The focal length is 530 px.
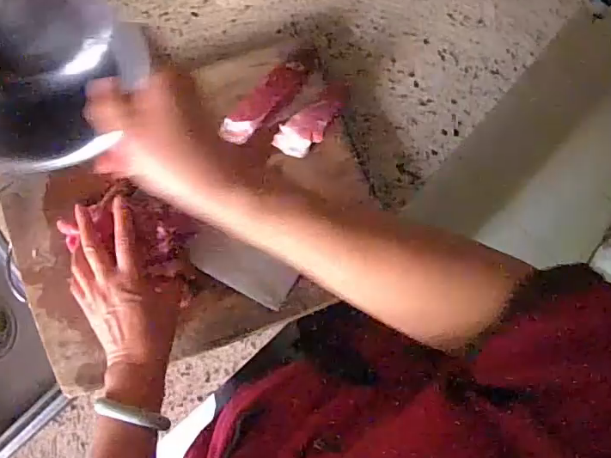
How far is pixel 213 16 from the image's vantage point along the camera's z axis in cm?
58.6

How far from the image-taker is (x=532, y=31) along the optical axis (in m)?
0.634

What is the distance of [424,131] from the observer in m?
0.604

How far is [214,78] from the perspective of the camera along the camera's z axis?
53.4 centimetres

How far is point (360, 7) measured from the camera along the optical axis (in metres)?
0.606

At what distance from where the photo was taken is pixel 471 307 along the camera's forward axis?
0.311m

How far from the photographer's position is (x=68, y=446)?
1.717ft
